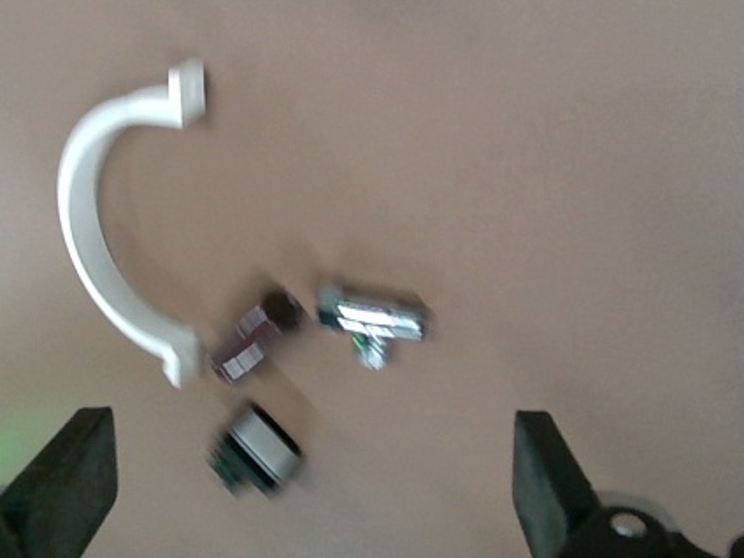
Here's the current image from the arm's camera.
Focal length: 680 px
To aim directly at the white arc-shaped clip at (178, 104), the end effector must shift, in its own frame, up.
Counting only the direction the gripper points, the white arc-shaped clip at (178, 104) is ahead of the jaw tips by 21.0 cm.
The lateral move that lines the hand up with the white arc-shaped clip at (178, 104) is 8.6 cm left.
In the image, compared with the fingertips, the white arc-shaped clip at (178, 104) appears higher.
